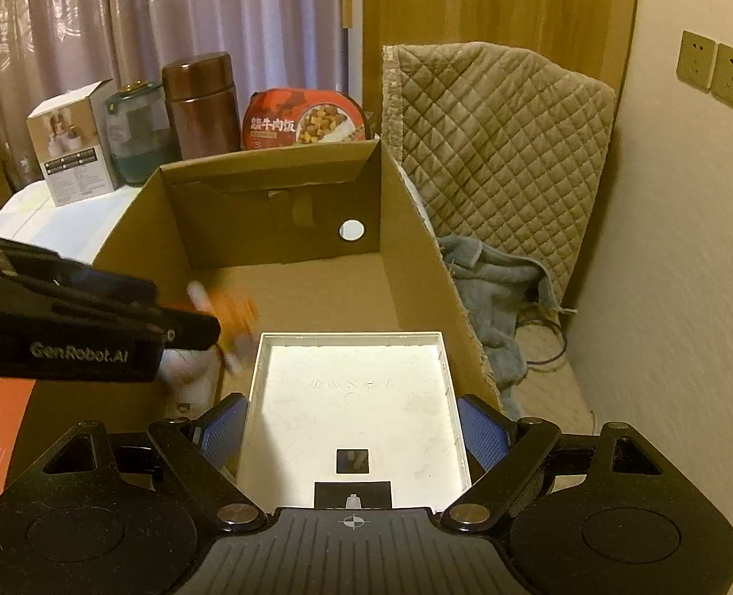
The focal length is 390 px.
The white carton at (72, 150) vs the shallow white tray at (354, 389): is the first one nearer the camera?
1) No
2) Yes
1
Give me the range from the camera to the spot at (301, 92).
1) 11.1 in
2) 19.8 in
2
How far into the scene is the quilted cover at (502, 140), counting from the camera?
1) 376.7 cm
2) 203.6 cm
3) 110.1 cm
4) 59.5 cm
4
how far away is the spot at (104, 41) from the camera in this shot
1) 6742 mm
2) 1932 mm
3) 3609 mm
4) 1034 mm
4
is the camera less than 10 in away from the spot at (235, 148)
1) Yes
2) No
2
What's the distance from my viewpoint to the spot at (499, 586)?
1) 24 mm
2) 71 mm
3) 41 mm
3
